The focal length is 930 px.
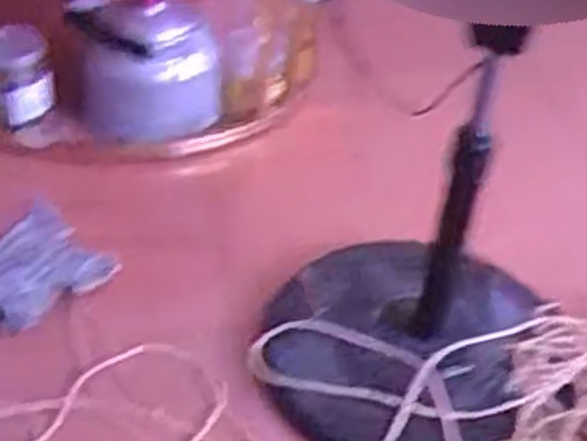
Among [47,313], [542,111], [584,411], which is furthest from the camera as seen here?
[542,111]

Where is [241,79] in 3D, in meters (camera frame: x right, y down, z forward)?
(-0.079, -0.213, 1.397)

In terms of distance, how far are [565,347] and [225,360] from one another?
0.383m

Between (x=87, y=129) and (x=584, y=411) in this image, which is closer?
(x=584, y=411)

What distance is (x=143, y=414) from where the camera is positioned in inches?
40.54

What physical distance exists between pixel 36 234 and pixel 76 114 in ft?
0.830

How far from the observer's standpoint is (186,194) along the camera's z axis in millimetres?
1286

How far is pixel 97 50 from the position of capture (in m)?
1.321

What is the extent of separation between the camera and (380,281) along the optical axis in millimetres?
1174

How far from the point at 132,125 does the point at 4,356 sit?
0.467 meters

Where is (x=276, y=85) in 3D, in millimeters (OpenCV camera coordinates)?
(-26, -206, 1418)

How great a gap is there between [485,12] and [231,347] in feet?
2.842

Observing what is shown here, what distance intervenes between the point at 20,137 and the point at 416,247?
592 mm

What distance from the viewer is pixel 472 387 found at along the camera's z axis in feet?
3.509

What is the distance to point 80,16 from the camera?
51.07 inches

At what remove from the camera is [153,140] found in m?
1.343

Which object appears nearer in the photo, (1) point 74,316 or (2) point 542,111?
(1) point 74,316

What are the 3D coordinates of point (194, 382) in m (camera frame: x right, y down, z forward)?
(-0.112, 0.183, 1.054)

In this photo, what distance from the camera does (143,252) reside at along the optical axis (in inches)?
46.83

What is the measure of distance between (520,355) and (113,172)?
61.1 centimetres

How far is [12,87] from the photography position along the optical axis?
1.281 metres

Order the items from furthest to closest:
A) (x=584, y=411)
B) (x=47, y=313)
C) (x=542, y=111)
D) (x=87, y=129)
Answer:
(x=542, y=111), (x=87, y=129), (x=47, y=313), (x=584, y=411)
